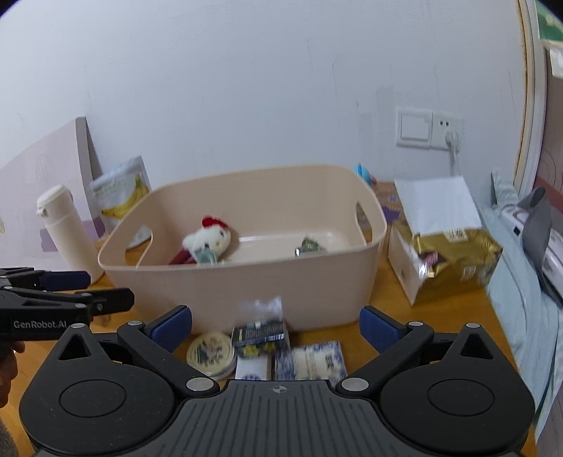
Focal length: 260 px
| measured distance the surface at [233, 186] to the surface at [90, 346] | 327 mm. |
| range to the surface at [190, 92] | 480 mm. |
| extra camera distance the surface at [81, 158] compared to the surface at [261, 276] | 319 mm. |
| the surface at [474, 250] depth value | 248 mm. |
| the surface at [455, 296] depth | 275 mm. |
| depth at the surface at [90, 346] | 63 mm. |
